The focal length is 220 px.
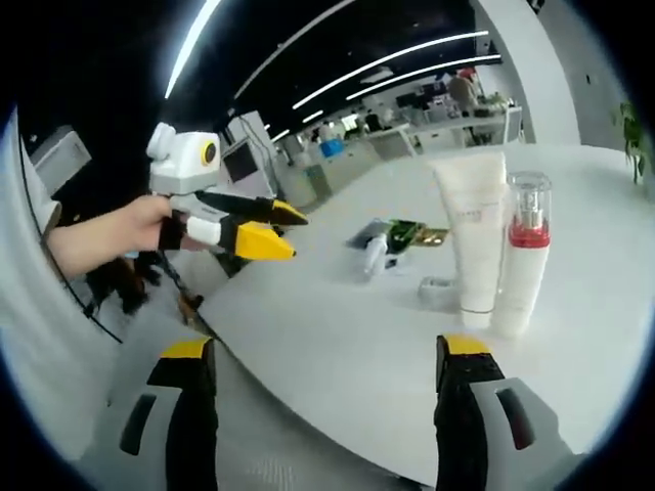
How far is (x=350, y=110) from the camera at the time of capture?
171.33 inches

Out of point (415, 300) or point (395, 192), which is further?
point (395, 192)

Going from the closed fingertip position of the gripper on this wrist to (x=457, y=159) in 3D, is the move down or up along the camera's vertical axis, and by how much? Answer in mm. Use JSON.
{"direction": "up", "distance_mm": 119}

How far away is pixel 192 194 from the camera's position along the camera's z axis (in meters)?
0.192

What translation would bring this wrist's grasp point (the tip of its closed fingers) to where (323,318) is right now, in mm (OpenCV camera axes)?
(-12, 58, 199)

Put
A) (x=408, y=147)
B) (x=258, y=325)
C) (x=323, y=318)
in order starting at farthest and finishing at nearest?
1. (x=408, y=147)
2. (x=258, y=325)
3. (x=323, y=318)

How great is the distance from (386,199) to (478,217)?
0.532m

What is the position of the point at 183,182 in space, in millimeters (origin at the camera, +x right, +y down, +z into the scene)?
(-136, -61, 171)

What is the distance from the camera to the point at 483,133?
2640 mm

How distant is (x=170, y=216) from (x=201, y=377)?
0.187 metres

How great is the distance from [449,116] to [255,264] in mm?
4448

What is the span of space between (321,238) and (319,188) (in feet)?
10.761

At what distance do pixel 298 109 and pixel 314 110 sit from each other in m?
0.394

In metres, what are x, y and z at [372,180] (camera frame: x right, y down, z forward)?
(0.214, -0.294, 0.925)

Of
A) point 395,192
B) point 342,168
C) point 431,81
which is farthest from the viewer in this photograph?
point 431,81

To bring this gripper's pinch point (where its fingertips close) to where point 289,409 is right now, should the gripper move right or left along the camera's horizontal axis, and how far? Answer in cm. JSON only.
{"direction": "left", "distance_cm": 5.4}

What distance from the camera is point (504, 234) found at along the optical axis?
0.426 ft

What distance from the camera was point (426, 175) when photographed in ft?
2.295

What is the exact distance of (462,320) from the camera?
0.210 metres

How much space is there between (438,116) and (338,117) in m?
2.330

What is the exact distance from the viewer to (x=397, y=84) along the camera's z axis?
3703 mm

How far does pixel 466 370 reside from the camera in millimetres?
61

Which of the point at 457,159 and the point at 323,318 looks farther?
the point at 323,318

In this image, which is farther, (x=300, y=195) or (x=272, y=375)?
(x=300, y=195)

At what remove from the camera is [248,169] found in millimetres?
722

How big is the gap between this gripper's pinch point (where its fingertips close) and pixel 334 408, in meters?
0.136

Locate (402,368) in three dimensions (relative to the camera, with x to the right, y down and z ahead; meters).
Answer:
(0.086, 0.134, 0.199)
